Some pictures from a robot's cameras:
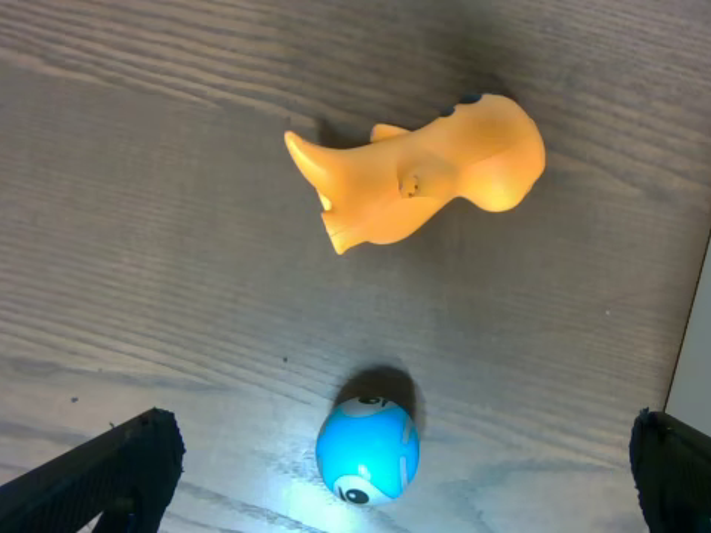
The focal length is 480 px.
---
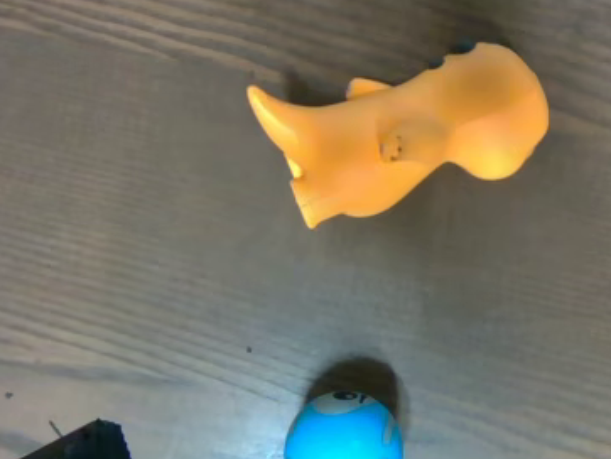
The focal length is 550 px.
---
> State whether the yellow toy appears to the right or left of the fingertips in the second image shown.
Right
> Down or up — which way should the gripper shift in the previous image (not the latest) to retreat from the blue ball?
Up
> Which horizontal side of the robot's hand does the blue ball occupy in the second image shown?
Left
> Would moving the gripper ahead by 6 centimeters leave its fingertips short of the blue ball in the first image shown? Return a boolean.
True
